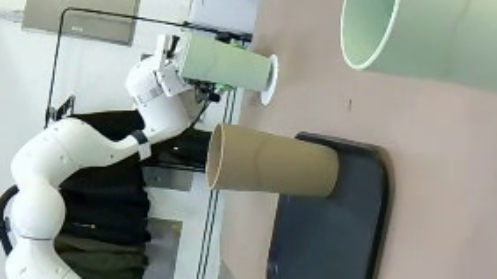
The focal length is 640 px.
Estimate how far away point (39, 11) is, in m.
4.23
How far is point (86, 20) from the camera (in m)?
4.30
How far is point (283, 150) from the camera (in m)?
0.78
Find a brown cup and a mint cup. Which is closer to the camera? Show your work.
Brown cup: pixel (250, 160), depth ≈ 76.9 cm
Mint cup: pixel (417, 16), depth ≈ 35.7 cm
Depths: 35.7 < 76.9
Closer: mint cup
